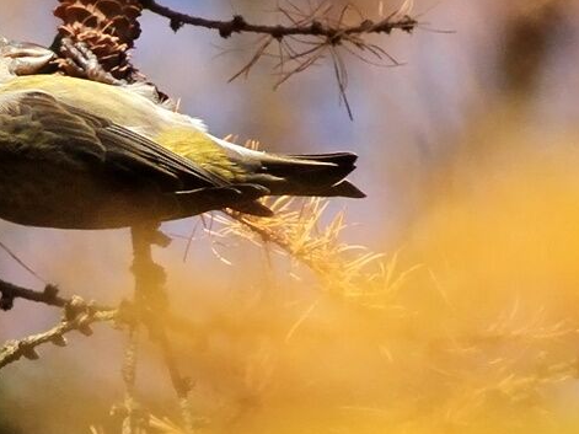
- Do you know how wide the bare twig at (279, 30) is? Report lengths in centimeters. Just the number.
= 0.5
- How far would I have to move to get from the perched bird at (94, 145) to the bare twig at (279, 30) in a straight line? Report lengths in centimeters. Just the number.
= 6.9
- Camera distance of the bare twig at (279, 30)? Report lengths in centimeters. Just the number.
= 52.4
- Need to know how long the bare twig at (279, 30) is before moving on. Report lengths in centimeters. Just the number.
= 8.2
